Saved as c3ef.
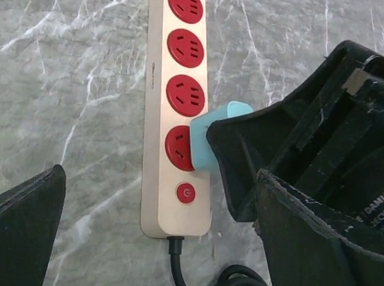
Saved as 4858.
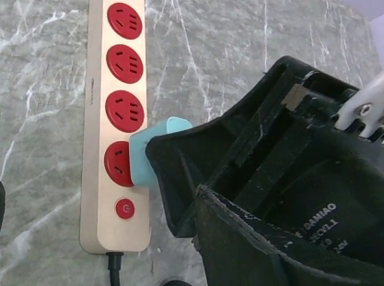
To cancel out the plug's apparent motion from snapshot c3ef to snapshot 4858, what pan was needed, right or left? Left
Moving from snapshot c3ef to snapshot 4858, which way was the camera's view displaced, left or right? Right
